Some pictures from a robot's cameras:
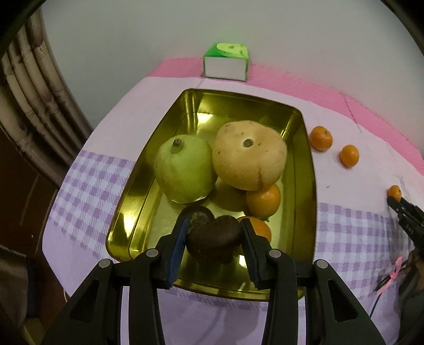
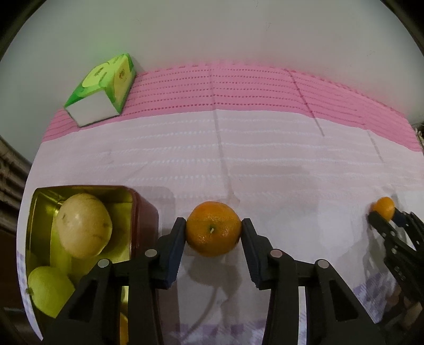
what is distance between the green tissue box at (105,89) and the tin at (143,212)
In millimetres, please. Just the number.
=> 190
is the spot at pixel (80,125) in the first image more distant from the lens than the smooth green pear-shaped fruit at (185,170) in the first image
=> Yes.
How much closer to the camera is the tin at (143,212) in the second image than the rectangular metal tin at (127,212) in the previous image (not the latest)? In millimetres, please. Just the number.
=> 25
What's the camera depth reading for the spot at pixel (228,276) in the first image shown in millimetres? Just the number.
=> 141
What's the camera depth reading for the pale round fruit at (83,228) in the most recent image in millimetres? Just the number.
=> 102
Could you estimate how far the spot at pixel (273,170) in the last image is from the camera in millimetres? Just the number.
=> 167
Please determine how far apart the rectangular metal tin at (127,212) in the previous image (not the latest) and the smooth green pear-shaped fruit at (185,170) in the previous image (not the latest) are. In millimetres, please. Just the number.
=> 72
